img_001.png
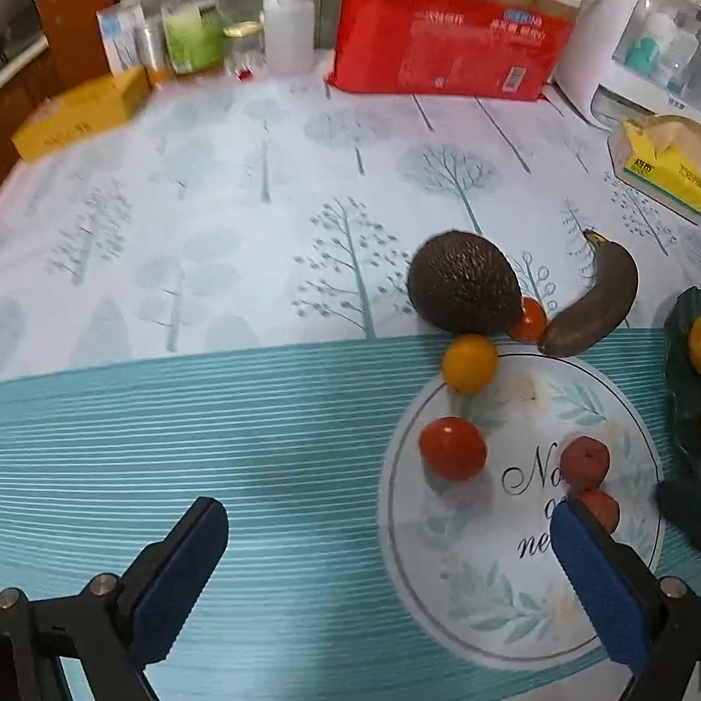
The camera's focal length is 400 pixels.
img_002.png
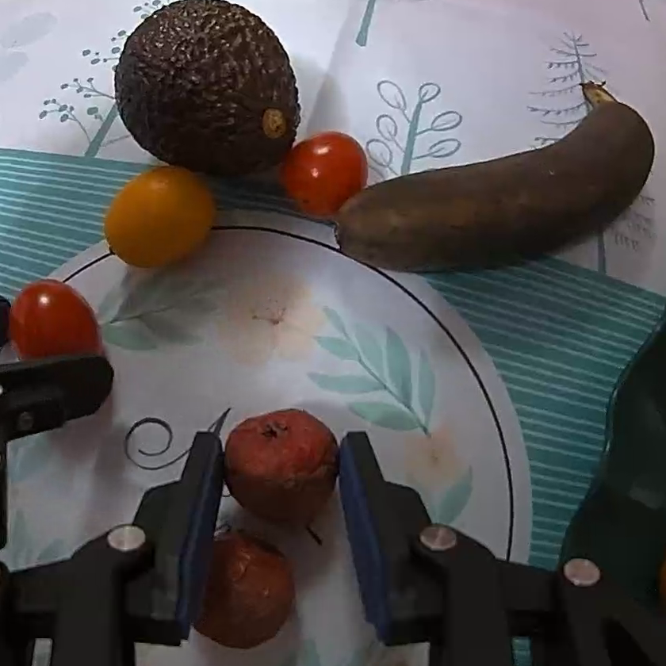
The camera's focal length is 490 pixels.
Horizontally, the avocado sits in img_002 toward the left.
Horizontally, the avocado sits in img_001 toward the right.
